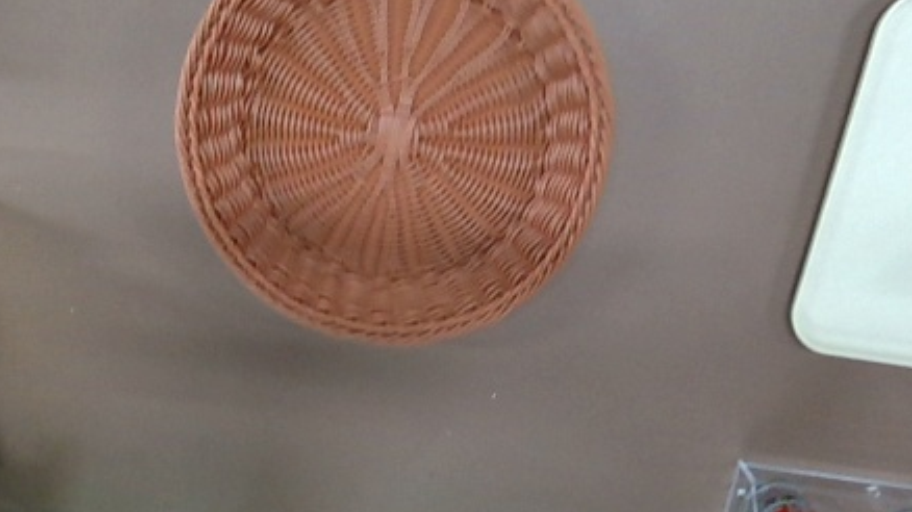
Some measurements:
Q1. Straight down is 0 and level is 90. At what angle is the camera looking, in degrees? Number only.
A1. 15

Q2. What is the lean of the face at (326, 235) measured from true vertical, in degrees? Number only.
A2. 88

